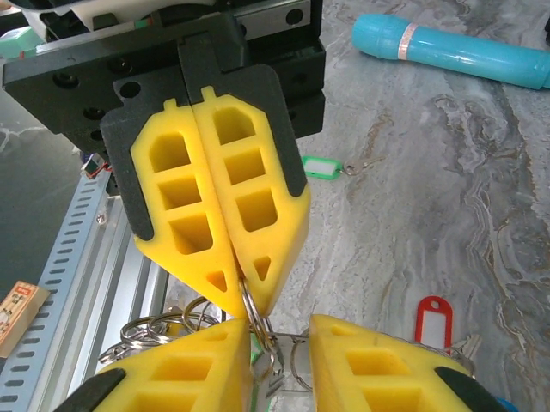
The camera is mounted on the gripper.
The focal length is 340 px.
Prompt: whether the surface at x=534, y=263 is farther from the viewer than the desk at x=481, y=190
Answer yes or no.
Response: No

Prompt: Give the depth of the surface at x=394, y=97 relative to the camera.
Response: 36.1 cm

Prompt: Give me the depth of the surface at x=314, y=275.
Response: 26.9 cm

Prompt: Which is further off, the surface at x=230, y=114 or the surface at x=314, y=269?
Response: The surface at x=314, y=269

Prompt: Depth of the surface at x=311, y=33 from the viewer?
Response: 12.3 cm

